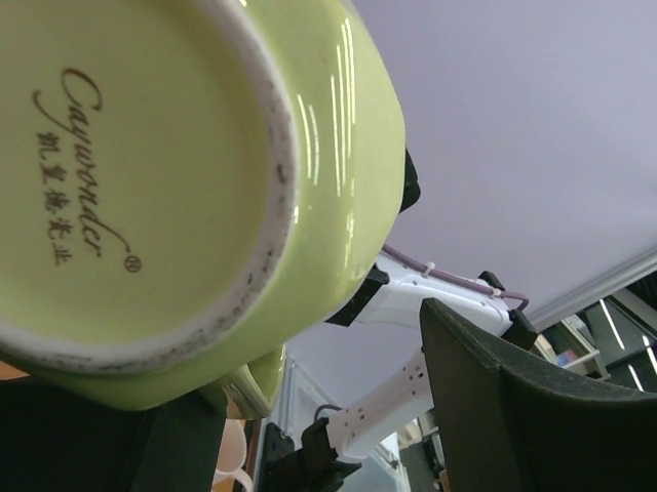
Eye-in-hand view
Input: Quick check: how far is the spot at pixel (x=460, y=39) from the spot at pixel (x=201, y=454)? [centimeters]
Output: 70.0 centimeters
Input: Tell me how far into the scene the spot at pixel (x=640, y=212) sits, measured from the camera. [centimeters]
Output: 76.7 centimeters
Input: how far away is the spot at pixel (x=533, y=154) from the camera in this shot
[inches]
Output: 28.2 inches
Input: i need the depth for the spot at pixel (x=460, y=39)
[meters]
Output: 0.634 meters
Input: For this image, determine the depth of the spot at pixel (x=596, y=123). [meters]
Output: 0.695 meters
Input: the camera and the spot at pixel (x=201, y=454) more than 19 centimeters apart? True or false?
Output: false
